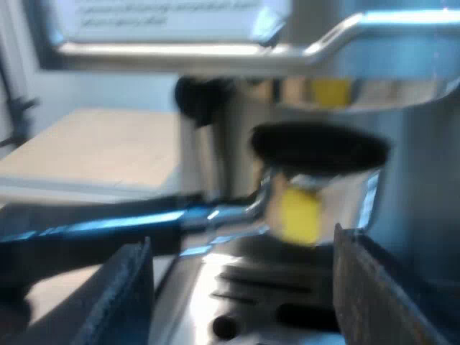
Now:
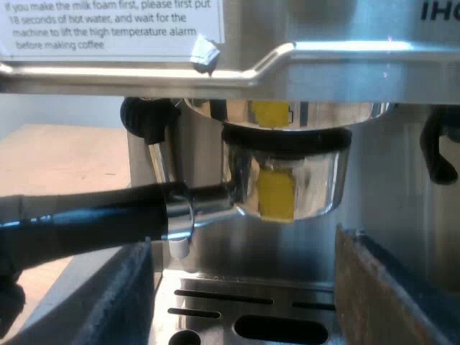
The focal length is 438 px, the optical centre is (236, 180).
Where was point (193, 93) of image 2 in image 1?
[250, 72]
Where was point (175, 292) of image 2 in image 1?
[215, 278]
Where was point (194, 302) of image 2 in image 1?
[234, 288]
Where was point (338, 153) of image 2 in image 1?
moved
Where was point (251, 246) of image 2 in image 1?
hidden
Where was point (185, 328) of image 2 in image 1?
[224, 313]
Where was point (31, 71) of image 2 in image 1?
[93, 49]
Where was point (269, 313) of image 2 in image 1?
[310, 302]
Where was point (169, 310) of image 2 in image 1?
[209, 296]
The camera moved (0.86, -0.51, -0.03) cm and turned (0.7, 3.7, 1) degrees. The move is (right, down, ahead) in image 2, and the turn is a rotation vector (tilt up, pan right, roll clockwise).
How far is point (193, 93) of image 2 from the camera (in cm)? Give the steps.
In image 1: (250, 72)
Lens distortion: small
With the camera's turn undone = (250, 72) rotated by (-0.7, -3.7, -1) degrees = (220, 78)
Shift in x = 220 - 193 = 27 px
Pixels from centre = 220 - 236 = -16 px
Depth = (focal length * move right - pixels from centre * move ahead) / shift = (438 * 0.86 - (-16) * (-0.03)) / 27 = (376.68 - 0.48) / 27 = 376.2 / 27 = 13.9 cm
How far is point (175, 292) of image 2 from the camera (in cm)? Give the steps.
In image 1: (215, 278)
Lens distortion: small
With the camera's turn undone = (215, 278) rotated by (-0.7, -3.7, -1) degrees = (188, 285)
Shift in x = 188 - 175 = 13 px
Pixels from centre = 188 - 236 = -48 px
Depth = (focal length * move right - pixels from centre * move ahead) / shift = (438 * 0.86 - (-48) * (-0.03)) / 13 = (376.68 - 1.44) / 13 = 375.24 / 13 = 28.9 cm
